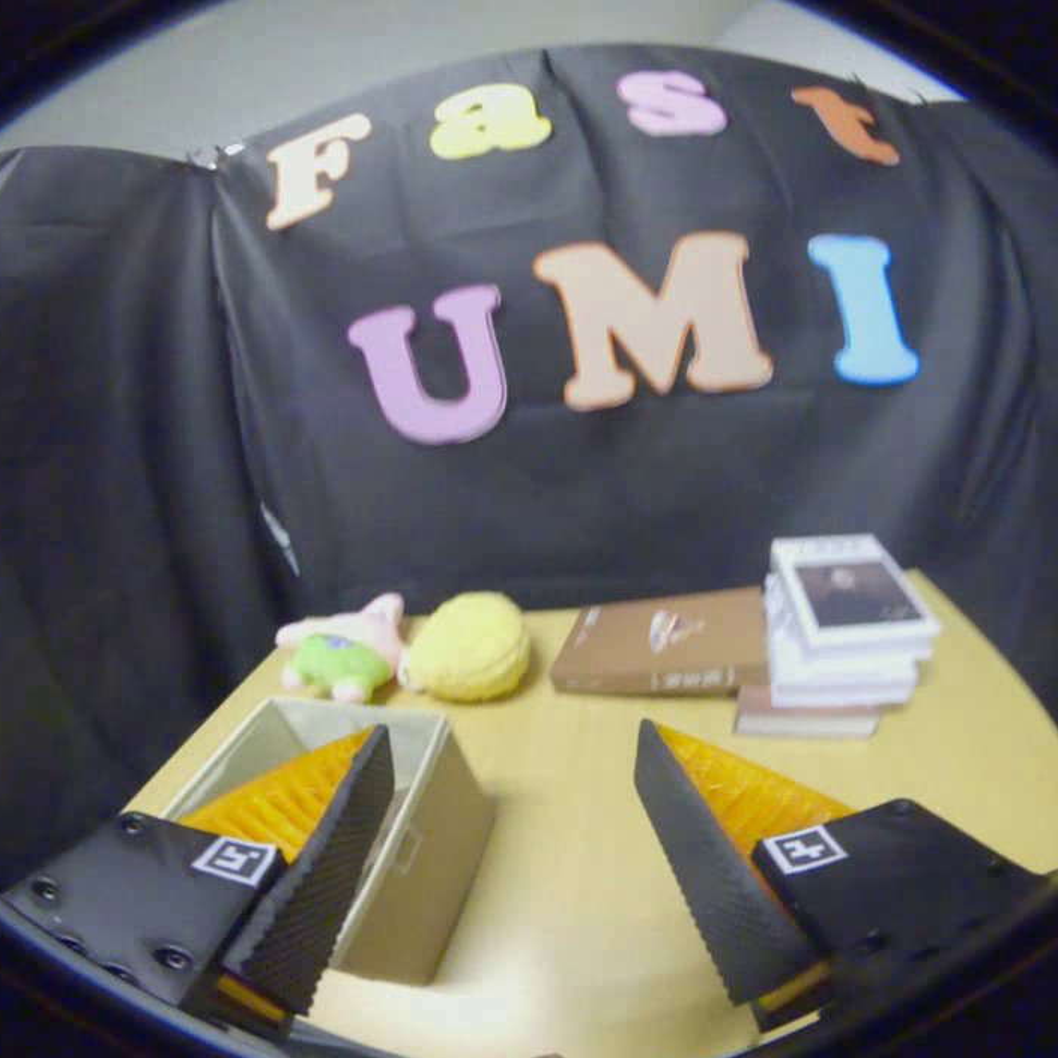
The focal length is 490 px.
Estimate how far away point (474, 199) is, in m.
0.719
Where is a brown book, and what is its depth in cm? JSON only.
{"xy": [663, 643], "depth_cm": 60.1}
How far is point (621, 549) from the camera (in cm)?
96.9
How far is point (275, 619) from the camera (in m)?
1.061
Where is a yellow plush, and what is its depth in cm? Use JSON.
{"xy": [469, 654], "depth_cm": 59.9}
